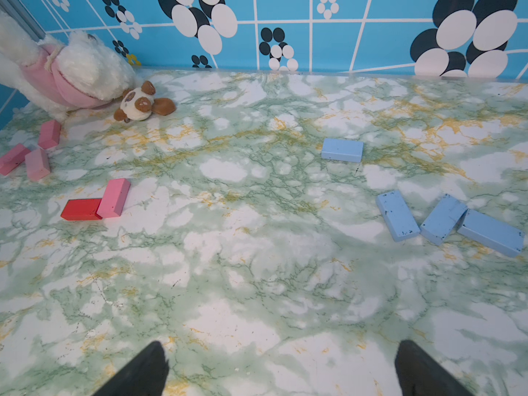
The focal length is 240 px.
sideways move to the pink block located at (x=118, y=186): 0.25 m to the left
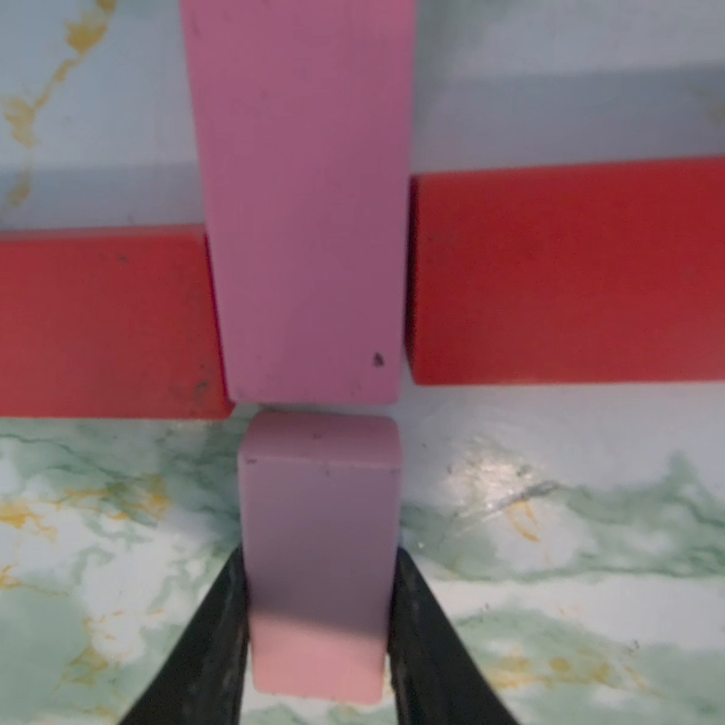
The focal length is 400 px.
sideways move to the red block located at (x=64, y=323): 0.04 m to the left
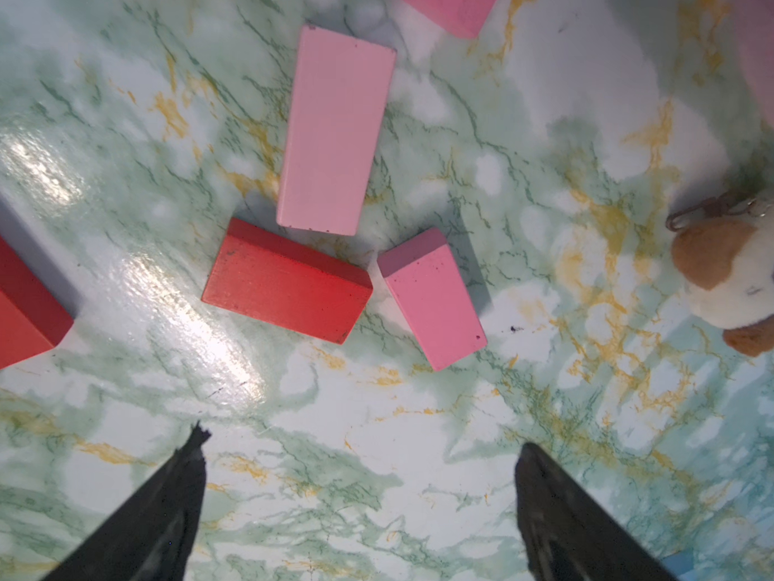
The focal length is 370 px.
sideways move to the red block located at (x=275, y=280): 0.03 m to the left
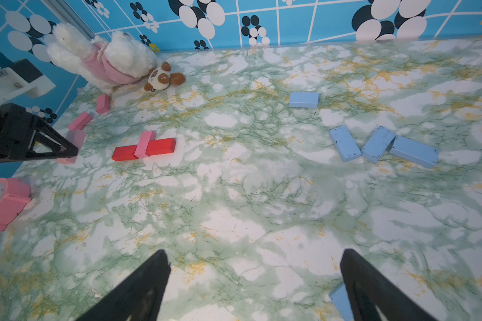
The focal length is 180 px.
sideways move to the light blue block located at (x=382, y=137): 0.23 m to the right
